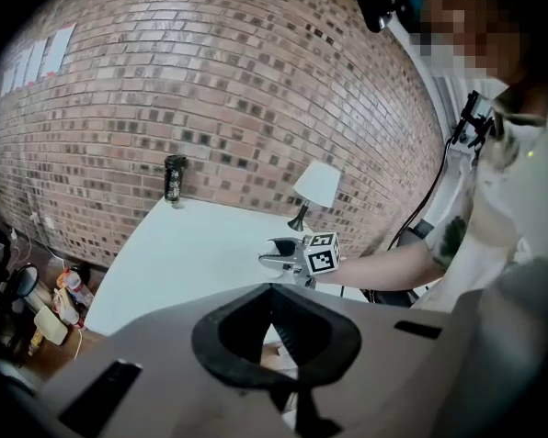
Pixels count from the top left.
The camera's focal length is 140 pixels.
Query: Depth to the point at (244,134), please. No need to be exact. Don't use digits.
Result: Fifty-five centimetres.
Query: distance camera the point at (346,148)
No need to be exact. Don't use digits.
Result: Seventy-four centimetres.
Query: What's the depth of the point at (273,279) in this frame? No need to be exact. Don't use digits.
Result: Forty centimetres.
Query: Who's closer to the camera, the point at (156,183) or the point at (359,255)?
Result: The point at (156,183).
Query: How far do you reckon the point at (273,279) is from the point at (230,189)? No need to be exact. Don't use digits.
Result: Forty-eight centimetres.
